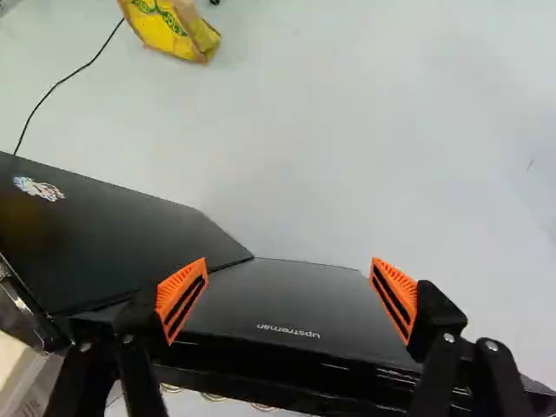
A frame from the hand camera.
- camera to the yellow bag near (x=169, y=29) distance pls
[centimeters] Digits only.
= 100.9
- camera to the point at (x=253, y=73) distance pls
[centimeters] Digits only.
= 109.9
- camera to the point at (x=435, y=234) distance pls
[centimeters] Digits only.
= 91.1
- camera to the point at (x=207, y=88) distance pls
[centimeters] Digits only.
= 112.1
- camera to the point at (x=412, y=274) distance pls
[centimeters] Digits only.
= 90.3
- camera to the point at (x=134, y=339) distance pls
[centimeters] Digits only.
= 10.3
